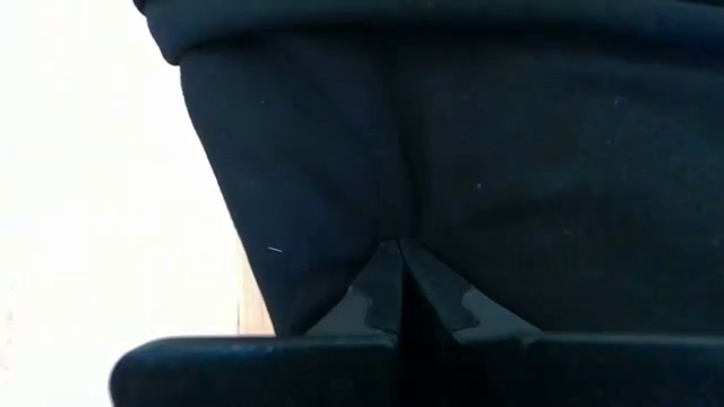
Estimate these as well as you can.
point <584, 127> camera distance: 0.113m.
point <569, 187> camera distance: 0.109m.
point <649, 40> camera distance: 0.112m.
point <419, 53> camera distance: 0.123m.
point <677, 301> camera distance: 0.101m.
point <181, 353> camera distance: 0.034m.
